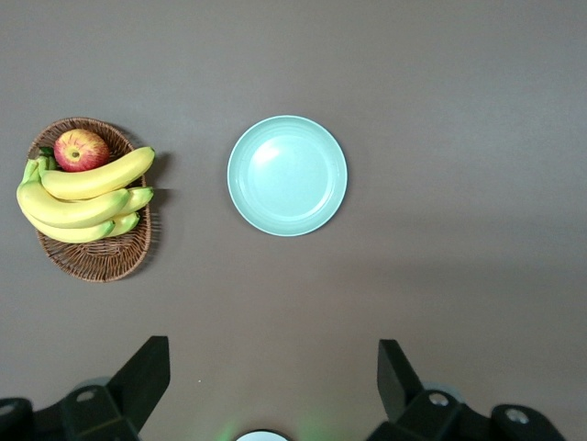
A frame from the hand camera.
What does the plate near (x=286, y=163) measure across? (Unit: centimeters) 19.8 centimeters
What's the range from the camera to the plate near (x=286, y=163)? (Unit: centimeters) 60.6 centimeters
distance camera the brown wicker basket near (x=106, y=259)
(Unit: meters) 0.637 meters
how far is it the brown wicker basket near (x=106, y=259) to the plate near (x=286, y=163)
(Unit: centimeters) 36.7 centimeters
